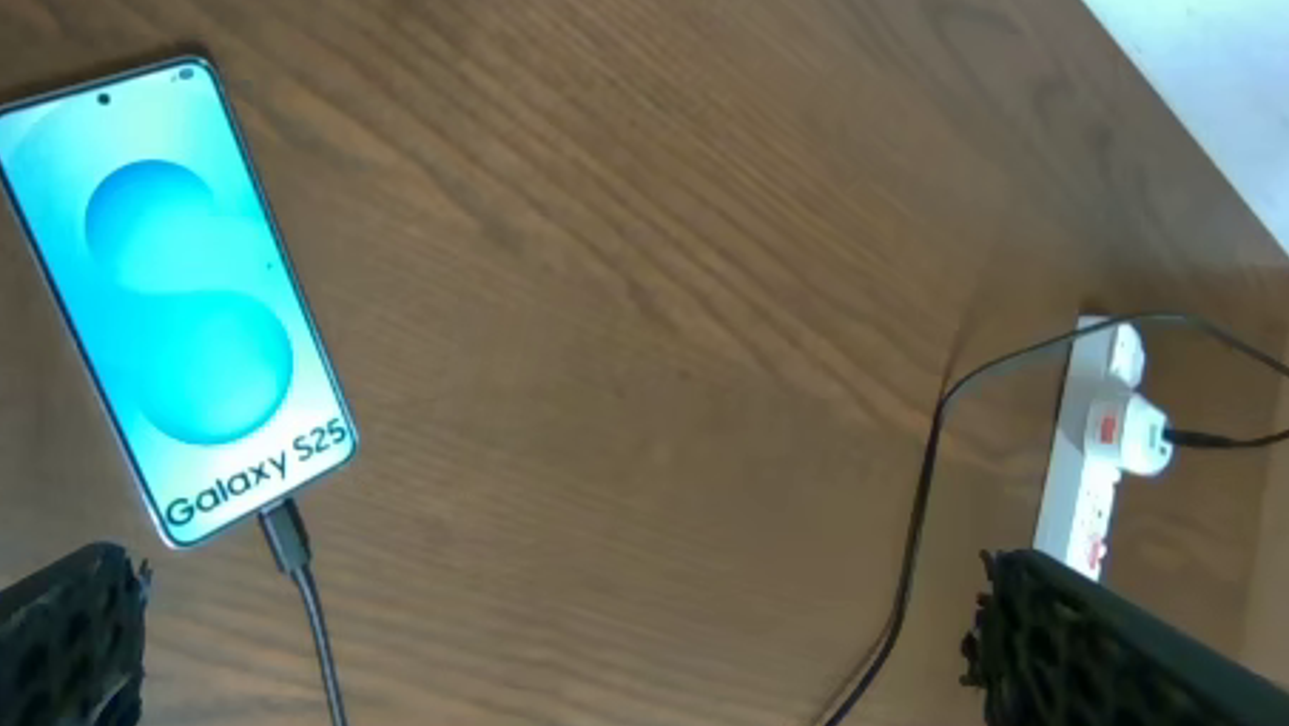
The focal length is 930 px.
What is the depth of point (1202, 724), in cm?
7.0
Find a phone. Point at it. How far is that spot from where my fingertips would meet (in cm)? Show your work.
Where the fingertips would meet: at (547, 602), depth ≈ 9.5 cm
Phone: at (123, 160), depth ≈ 28.0 cm
Forward = object depth − fingertip depth = 28.0 − 9.5 = 18.5 cm
Right of the fingertips ≈ -13.1 cm
Down from the fingertips ≈ -6.8 cm
Straight-line distance = √(forward² + right² + down²) = √(18.5² + (-13.1)² + (-6.8)²) = 23.7 cm
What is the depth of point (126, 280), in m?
0.28
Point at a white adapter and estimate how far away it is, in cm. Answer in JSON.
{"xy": [1108, 425], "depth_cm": 61.2}
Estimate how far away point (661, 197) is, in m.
0.42
